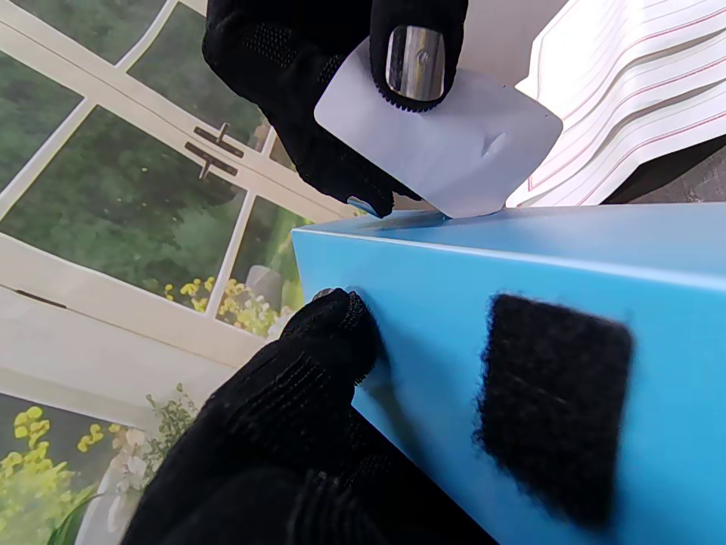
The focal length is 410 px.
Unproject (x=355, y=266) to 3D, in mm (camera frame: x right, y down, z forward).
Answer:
(-2, -1, 108)

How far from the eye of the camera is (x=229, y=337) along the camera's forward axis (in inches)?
18.13

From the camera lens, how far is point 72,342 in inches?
14.66

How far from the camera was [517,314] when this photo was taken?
0.06 m

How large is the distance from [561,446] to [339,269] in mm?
72

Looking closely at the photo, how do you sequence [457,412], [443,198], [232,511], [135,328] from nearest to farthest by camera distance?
[232,511]
[457,412]
[443,198]
[135,328]

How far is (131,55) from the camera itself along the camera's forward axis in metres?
0.55

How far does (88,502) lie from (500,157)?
406mm

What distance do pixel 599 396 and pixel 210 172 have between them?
0.56m

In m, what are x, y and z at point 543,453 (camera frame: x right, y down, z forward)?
(0.029, 0.029, 0.064)

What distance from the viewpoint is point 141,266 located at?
1.437 feet

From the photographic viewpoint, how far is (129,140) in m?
0.49

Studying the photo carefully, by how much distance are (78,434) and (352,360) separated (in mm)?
369

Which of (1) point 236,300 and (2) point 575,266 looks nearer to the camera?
(2) point 575,266

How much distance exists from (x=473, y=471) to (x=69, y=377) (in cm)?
39.9

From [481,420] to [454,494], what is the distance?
2.4 cm

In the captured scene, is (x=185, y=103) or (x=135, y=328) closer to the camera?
(x=135, y=328)

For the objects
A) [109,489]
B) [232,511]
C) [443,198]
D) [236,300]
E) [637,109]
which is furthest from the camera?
[236,300]

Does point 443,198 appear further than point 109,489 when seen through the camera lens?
No

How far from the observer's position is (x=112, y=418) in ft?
1.20

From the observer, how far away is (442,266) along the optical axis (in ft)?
0.25

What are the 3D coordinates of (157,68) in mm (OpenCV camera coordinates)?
(-276, -274, 567)

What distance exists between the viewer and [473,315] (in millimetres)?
72
